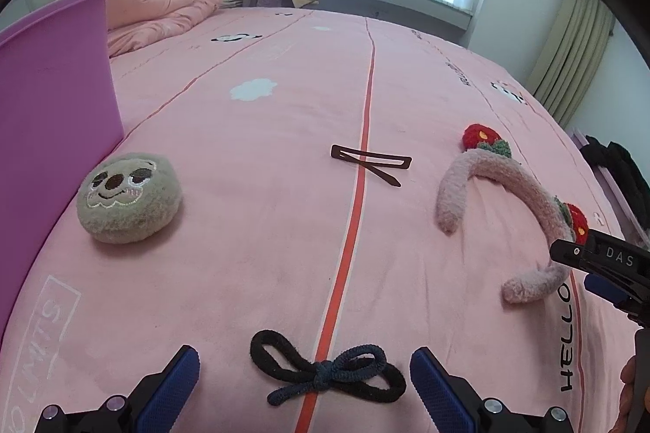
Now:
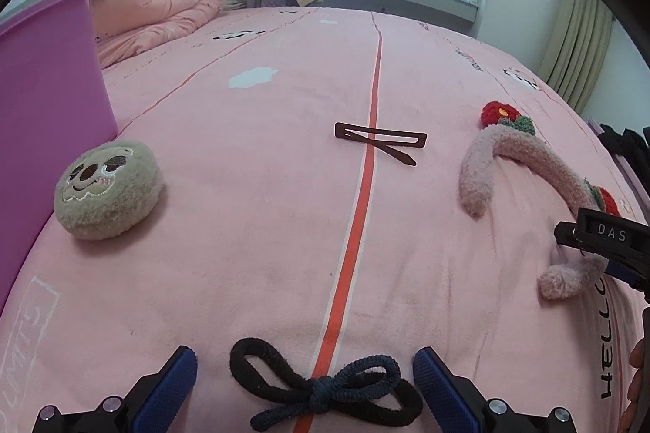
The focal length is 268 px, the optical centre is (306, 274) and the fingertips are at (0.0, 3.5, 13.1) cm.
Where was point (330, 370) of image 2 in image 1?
[329, 355]
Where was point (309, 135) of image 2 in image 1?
[306, 153]
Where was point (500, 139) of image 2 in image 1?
[477, 162]
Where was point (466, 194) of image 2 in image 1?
[441, 214]
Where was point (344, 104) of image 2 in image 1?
[337, 122]
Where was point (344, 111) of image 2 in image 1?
[338, 130]
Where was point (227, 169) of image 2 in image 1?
[237, 184]
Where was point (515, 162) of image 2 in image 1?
[490, 181]
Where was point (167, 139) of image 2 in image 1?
[177, 148]
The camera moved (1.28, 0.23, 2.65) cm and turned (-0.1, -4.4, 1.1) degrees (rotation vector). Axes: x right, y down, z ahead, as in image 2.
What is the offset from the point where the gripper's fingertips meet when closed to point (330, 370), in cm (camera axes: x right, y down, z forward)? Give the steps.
Match in image 1: (329, 355)
Lens distortion: small
With the camera's turn undone = (329, 355) rotated by (0.1, 4.4, -1.1) degrees = (351, 355)
Parallax in x = 351 - 330 = 21 px
Pixels from centre = 351 - 306 = 45 px
Depth = (focal length · move right - pixels from centre · move ahead) / parallax = (268 · 1.28 - 45 · 2.65) / 21 = (343.04 - 119.25) / 21 = 223.79 / 21 = 10.7 cm
Right of the camera ≈ 1.0 cm
Down from the camera ≈ 4.0 cm
From the fingertips = (right, down, depth) - fingertips = (1.0, 4.0, 10.7) - (0.0, 3.5, 13.1) = (1.0, 0.5, -2.4) cm
Between the fingers? yes
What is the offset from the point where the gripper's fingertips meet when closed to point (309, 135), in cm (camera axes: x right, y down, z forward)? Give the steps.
Match in image 1: (306, 153)
Lens distortion: too large to triangulate
Depth by eye ≈ 17.4 cm
Right of the camera ≈ 0.2 cm
Down from the camera ≈ -9.9 cm
From the fingertips = (right, down, depth) - fingertips = (0.2, -9.9, 17.4) - (0.0, 3.5, 13.1) = (0.2, -13.4, 4.3) cm
Between the fingers? no
